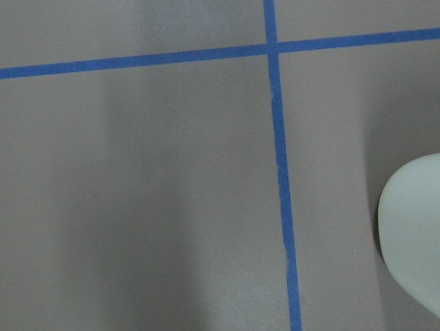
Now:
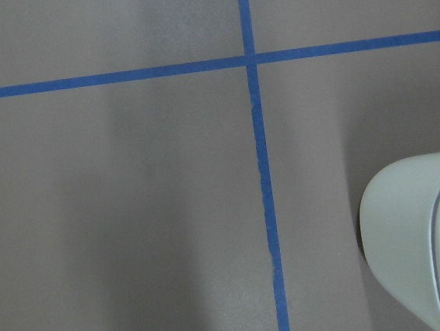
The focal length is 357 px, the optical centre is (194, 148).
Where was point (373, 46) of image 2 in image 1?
[398, 39]
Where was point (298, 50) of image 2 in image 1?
[321, 40]
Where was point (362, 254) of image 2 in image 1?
[378, 250]
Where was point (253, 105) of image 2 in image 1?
[273, 95]
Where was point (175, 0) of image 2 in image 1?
out of view
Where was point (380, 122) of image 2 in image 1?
[402, 117]
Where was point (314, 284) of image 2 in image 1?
[328, 279]
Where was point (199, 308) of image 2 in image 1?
[211, 300]
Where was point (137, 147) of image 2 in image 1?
[152, 134]
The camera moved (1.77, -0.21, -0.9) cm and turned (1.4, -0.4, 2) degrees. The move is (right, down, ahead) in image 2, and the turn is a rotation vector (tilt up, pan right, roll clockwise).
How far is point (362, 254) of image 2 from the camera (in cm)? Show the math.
Match in image 1: (378, 250)
Lens distortion: small
Without the rotation = (378, 250) rotated by (-1.4, 0.4, -2) degrees = (386, 253)
Disparity in x = 386 - 362 = 24 px
Pixels from centre = 386 - 194 = 192 px
Depth = (focal length * move right - pixels from centre * move ahead) / disparity = (357 * 1.77 - 192 * (-0.9)) / 24 = (631.89 - (-172.8)) / 24 = 804.69 / 24 = 33.5 cm
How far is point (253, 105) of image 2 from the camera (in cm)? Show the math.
Match in image 1: (273, 95)
Lens distortion: small
Without the rotation = (273, 95) rotated by (-1.4, 0.4, -2) degrees = (274, 101)
Disparity in x = 274 - 253 = 21 px
Pixels from centre = 274 - 194 = 80 px
Depth = (focal length * move right - pixels from centre * move ahead) / disparity = (357 * 1.77 - 80 * (-0.9)) / 21 = (631.89 - (-72)) / 21 = 703.89 / 21 = 33.5 cm
